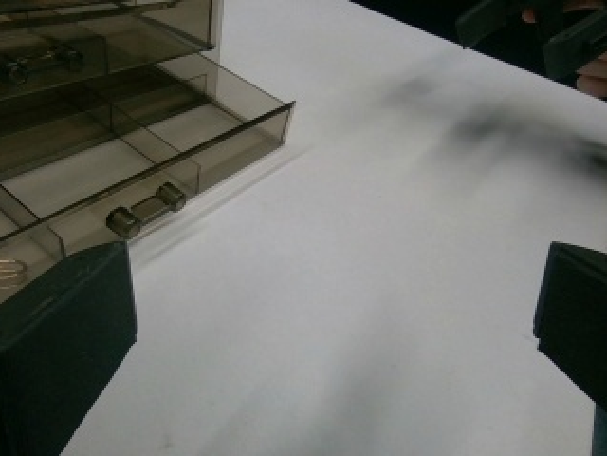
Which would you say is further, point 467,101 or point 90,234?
point 467,101

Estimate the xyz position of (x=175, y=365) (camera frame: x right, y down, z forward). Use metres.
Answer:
(-0.046, 0.049, 0.146)

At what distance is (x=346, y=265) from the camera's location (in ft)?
0.67

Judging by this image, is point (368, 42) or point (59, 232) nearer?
point (59, 232)

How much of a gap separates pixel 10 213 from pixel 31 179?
30mm

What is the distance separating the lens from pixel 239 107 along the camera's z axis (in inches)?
10.73

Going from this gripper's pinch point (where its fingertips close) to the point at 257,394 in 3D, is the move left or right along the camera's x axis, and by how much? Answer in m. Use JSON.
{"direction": "left", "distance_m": 0.025}

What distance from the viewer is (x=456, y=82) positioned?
432 mm

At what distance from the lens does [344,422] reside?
0.15 metres

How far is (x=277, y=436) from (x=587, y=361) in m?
0.10

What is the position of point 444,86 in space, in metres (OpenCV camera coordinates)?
(0.142, -0.142, 0.416)

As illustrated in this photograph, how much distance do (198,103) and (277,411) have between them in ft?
0.69

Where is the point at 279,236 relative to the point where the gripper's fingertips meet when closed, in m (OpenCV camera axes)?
(-0.020, -0.003, 0.093)

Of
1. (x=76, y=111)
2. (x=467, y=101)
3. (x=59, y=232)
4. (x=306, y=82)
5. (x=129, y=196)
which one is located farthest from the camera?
(x=467, y=101)

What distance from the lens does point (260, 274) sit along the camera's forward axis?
0.19m

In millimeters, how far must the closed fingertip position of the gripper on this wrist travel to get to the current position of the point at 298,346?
65

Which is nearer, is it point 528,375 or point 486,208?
point 528,375

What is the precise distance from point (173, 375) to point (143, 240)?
6.7 centimetres

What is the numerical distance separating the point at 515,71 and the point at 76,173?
1.682 ft

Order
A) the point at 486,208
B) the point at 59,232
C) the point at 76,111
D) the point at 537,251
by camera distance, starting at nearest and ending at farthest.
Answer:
1. the point at 59,232
2. the point at 76,111
3. the point at 537,251
4. the point at 486,208

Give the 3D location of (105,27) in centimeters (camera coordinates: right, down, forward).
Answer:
(-9.3, -9.3, 19.0)

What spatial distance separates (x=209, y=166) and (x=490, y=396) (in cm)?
16.4

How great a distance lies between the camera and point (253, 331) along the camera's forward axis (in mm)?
164

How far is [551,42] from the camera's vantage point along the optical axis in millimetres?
243

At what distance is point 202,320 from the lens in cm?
16.2

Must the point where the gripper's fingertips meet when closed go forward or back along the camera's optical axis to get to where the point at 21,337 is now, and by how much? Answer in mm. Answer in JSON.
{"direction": "back", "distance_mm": 60}

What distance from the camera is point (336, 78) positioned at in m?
0.37
